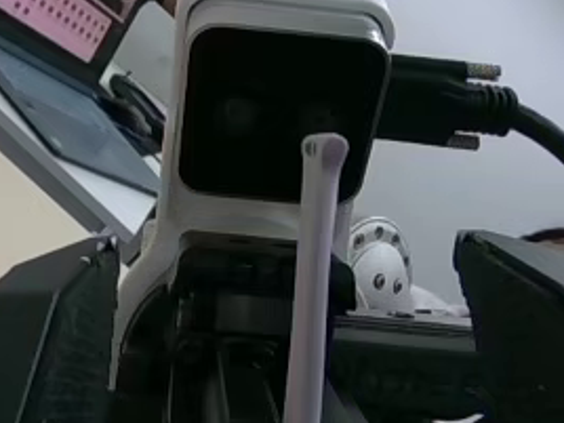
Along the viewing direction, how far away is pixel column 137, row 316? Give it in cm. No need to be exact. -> 18 centimeters
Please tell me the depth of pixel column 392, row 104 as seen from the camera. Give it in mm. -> 183 millimeters
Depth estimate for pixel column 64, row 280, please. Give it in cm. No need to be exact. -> 8 centimeters
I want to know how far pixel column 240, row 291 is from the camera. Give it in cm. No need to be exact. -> 17 centimeters
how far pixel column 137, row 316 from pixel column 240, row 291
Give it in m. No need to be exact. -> 0.03 meters
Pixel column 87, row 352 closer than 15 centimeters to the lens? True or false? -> true
